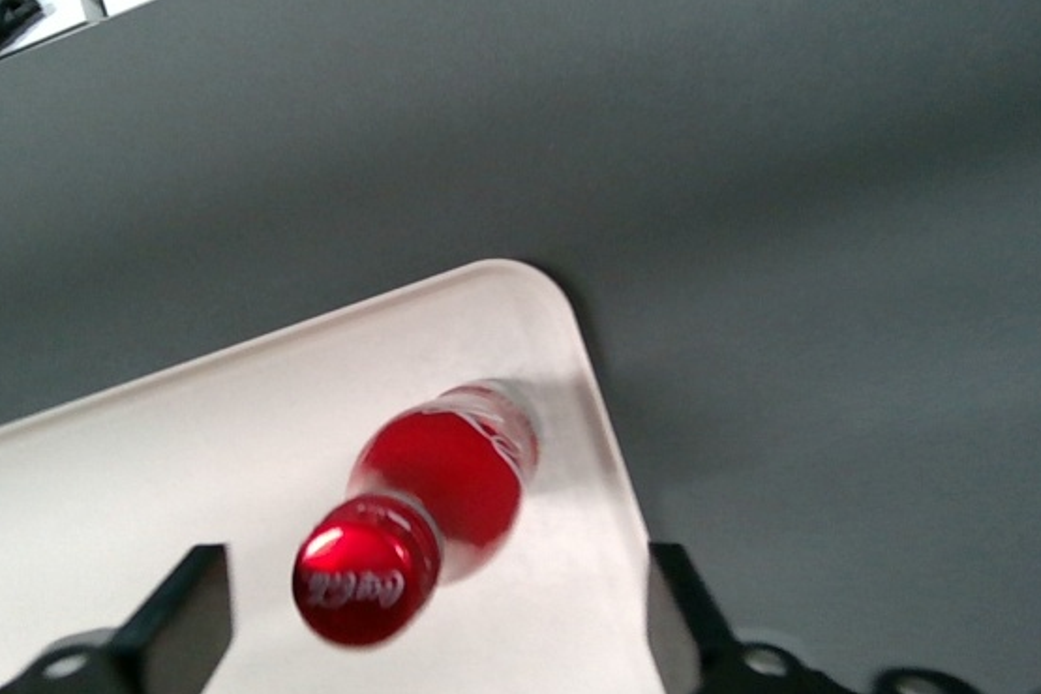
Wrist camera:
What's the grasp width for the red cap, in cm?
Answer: 3.2
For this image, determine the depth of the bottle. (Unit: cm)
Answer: 16.3
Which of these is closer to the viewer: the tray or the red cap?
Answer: red cap
